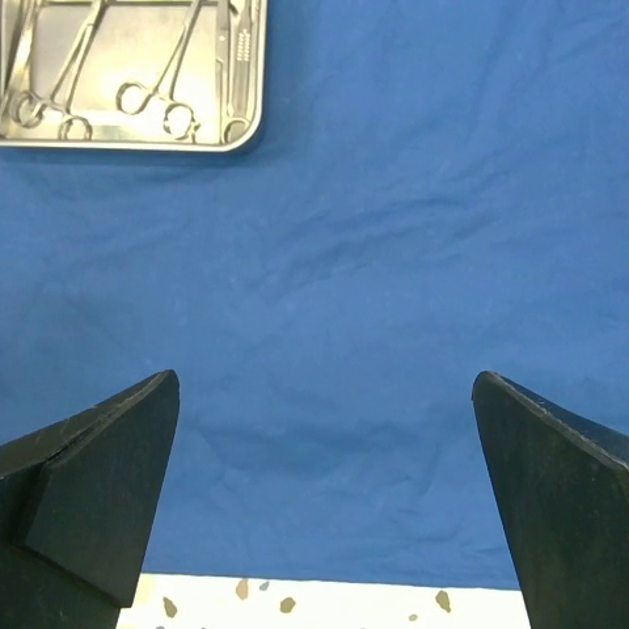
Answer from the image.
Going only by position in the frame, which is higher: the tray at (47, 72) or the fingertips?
the tray at (47, 72)
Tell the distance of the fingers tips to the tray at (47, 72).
41.5 cm
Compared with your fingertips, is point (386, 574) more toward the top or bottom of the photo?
bottom
